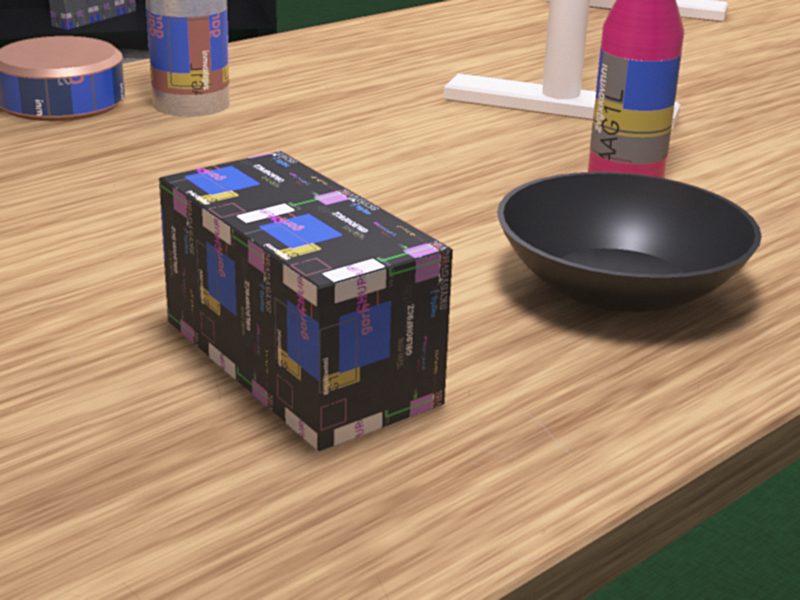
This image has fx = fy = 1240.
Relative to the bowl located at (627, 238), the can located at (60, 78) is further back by 14.2 cm.
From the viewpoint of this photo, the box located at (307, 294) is 45.6 cm away.
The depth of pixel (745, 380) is 54.0 cm.
